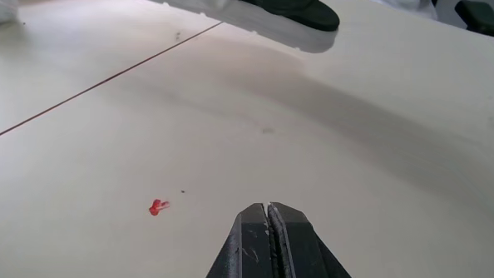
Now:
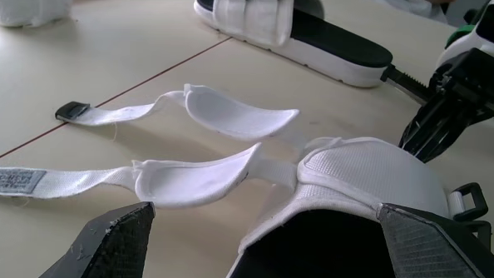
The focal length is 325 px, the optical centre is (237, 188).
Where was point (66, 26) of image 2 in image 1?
[11, 29]
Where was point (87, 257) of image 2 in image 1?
on the gripper
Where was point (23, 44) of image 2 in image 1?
out of view
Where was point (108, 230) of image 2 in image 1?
on the gripper
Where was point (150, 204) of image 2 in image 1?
on the gripper
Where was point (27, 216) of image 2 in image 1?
out of view
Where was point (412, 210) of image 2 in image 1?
on the gripper
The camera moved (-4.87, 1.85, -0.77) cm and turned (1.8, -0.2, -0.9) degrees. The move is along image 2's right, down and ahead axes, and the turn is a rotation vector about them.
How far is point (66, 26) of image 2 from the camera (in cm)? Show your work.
Match in image 1: (11, 29)
Lens distortion: too large to triangulate
Estimated depth ≈ 36.4 cm
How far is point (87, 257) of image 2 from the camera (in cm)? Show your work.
Match in image 1: it moves with the camera, so can't triangulate
Estimated depth ≈ 6.5 cm
